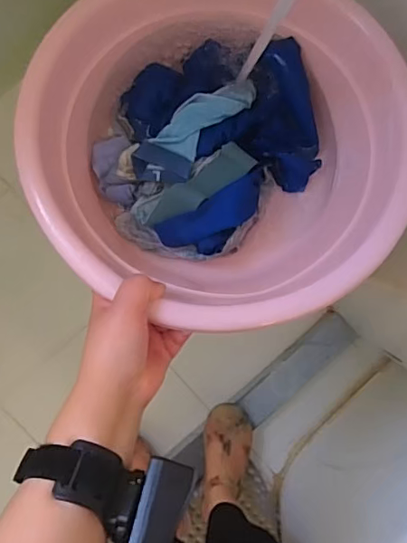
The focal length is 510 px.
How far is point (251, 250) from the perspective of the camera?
529mm

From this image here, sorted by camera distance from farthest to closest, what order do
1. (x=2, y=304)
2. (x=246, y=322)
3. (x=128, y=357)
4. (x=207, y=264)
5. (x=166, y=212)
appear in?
(x=2, y=304), (x=207, y=264), (x=166, y=212), (x=246, y=322), (x=128, y=357)

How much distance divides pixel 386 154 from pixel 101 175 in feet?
0.893

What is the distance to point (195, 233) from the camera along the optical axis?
18.67 inches

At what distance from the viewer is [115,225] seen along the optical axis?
511mm

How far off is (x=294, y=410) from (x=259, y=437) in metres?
0.086

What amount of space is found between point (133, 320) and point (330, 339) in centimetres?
68.8

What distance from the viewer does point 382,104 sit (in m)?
0.454

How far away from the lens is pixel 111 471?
319mm

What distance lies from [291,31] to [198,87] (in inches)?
4.34

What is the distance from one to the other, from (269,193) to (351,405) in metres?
0.595

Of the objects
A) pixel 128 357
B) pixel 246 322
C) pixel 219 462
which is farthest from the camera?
pixel 219 462

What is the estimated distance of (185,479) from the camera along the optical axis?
335 millimetres

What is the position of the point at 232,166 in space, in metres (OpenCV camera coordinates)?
(0.028, -0.102, 0.482)

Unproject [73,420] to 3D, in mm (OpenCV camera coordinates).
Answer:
(-84, 96, 337)

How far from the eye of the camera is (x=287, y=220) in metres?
0.534

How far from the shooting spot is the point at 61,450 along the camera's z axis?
32.1 cm

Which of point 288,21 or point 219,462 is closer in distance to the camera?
point 288,21

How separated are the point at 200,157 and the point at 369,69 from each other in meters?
0.177

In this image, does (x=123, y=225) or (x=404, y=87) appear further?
(x=123, y=225)

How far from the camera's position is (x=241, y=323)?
1.323ft

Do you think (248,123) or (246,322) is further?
(248,123)

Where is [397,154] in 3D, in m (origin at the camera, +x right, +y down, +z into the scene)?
(0.170, -0.102, 0.435)
